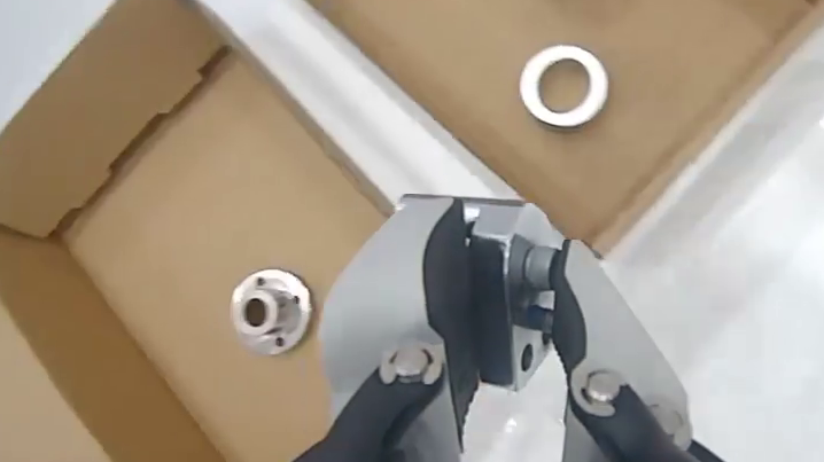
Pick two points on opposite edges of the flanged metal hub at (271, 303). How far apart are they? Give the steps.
Real span ≈ 5.7 cm
Opposite edges: (271, 268), (271, 354)
Span in pixels = 354 − 268 = 86 px
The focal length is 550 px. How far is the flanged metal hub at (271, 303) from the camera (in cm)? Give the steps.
Distance = focal length × real span / span in pixels = 550 × 5.7 / 86 = 36.5 cm
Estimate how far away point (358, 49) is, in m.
0.37
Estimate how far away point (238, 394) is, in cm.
36.7
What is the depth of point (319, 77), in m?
0.37
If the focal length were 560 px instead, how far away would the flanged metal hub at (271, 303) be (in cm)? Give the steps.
Distance = focal length × real span / span in pixels = 560 × 5.7 / 86 = 37.1 cm
